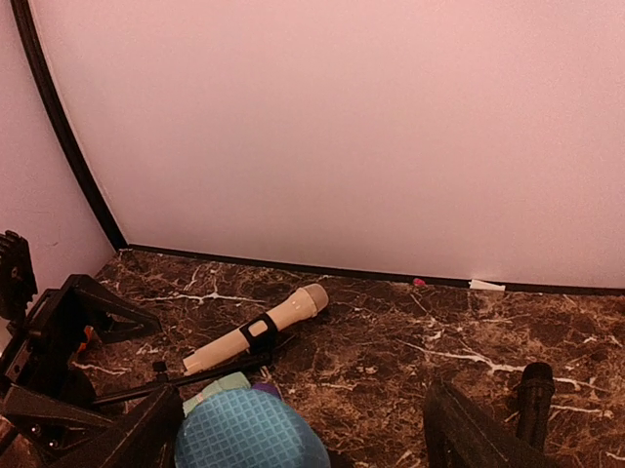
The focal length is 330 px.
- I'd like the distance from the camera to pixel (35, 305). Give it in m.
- 0.200 m or so.
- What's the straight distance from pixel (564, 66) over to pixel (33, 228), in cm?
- It comes to 97.8 cm.
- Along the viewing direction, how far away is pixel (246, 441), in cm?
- Around 8.0 cm.
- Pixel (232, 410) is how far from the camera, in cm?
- Around 8.8 cm.
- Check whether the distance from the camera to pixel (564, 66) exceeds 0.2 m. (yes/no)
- yes
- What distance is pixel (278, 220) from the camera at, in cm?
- Around 59.1 cm.
